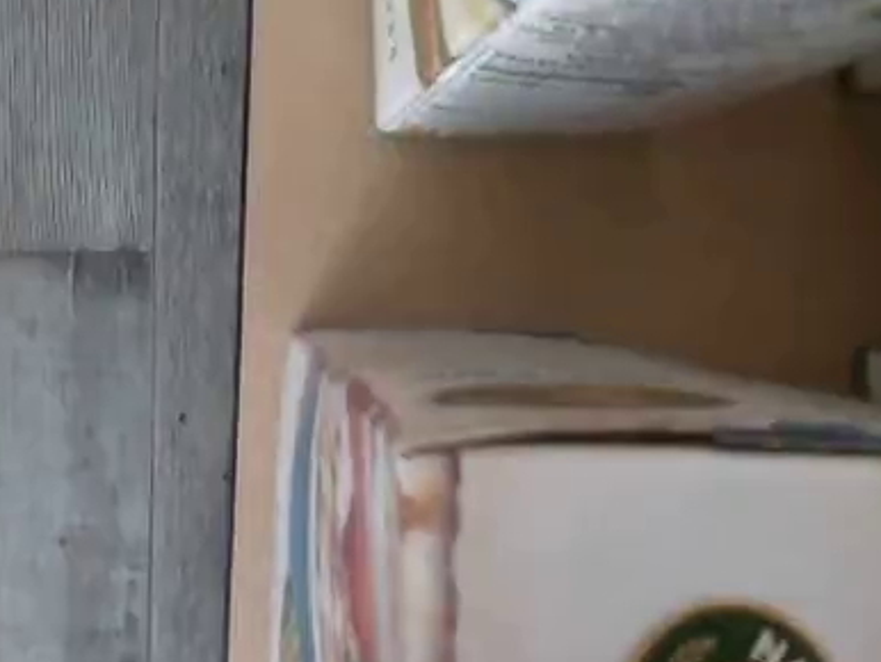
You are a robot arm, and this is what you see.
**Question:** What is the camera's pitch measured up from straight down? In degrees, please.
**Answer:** 5°

